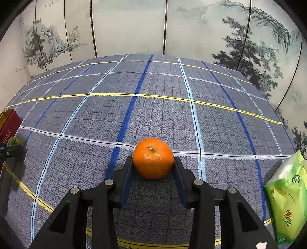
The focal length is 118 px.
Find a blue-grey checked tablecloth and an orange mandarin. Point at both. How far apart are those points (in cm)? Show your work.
Blue-grey checked tablecloth: at (153, 107), depth ≈ 18.7 cm
Orange mandarin: at (152, 158), depth ≈ 9.9 cm
Gap in the image plane ≈ 6.1 cm
Depth gap = 18.7 - 9.9 = 8.8 cm
Total distance = sqrt(gap in the image plane^2 + depth gap^2) = sqrt(6.1^2 + 8.8^2) = 10.7 cm
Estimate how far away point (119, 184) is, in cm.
7.4
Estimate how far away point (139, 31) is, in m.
0.543
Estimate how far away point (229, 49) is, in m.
0.463
